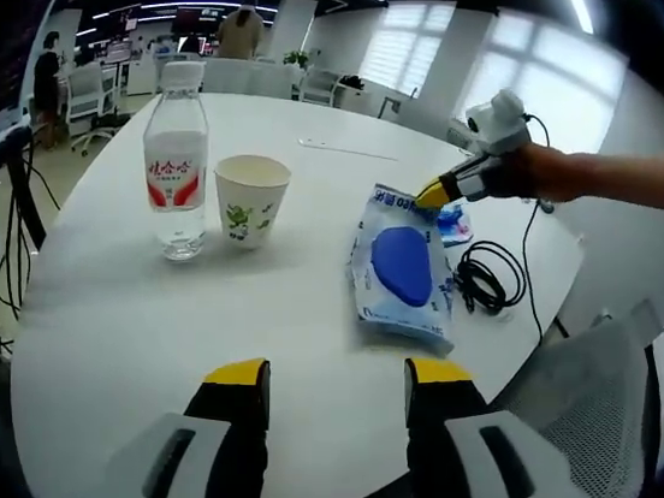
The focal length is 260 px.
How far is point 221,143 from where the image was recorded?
0.441m

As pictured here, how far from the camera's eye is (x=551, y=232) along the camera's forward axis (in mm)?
861

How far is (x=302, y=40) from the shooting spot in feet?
14.724

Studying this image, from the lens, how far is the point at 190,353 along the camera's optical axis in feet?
0.519

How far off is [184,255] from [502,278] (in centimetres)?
47.2

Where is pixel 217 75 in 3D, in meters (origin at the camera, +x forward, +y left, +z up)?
(0.852, 0.517, 0.774)

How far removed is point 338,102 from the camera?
3123mm

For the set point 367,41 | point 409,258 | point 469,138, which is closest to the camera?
point 409,258

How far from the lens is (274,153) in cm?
46.3

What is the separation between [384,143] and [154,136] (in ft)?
2.518

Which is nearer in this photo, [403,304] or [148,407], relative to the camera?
[148,407]

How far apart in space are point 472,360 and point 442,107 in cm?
331.3

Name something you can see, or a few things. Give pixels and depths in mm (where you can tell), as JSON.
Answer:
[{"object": "round white table", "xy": [126, 337]}, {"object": "paper cup", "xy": [252, 200], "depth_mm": 211}, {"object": "coiled black cable", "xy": [488, 279]}, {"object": "water bottle", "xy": [176, 164]}, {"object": "small blue sachet", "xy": [452, 223], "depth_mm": 424}]

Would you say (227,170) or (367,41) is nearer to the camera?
(227,170)

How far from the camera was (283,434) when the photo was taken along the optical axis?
136 mm

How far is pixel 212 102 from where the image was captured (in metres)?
0.682

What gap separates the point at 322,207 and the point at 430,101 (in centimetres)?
332.5

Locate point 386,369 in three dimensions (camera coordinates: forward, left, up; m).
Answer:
(0.197, -0.047, -0.104)
